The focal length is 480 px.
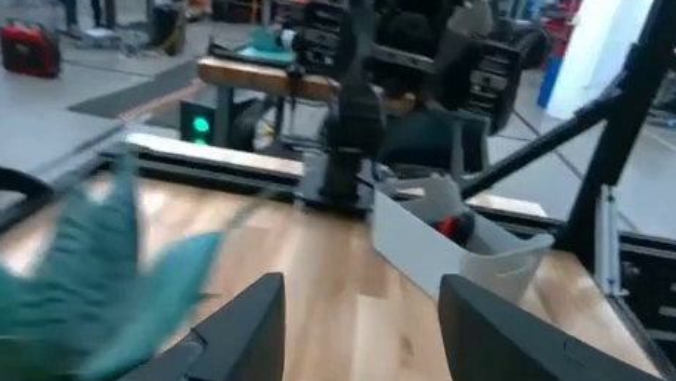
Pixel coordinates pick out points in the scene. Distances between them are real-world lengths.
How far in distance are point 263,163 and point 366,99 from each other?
26.2 centimetres

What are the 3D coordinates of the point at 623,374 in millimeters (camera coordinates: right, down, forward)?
(38, 25, 63)

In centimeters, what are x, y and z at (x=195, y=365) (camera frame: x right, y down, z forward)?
(-1.9, 2.4, 6.3)

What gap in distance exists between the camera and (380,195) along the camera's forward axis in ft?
2.041

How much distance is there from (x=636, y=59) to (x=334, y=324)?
1.655ft

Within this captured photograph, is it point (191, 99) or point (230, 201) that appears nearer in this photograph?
point (230, 201)

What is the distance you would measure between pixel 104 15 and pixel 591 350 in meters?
5.862

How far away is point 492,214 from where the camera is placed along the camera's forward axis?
0.770 m

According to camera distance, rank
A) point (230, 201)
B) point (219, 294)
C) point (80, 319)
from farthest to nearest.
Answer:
point (230, 201) → point (219, 294) → point (80, 319)

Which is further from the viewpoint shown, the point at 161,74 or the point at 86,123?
the point at 161,74

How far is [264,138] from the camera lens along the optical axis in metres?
2.424

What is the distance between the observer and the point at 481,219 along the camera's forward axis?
65.6cm

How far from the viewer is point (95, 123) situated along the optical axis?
3360mm

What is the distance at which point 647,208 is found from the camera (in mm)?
3324

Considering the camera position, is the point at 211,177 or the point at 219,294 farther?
the point at 211,177

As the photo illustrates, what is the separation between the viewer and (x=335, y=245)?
648 mm

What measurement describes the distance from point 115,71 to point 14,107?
4.767 feet

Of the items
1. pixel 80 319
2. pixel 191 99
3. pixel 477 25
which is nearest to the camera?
pixel 80 319

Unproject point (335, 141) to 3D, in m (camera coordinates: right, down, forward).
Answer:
(-0.004, -0.072, 0.708)

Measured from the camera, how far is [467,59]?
0.403 m

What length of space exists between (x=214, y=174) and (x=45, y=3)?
5.254m

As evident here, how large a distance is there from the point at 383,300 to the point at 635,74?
43.5 cm

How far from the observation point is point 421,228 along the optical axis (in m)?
0.558
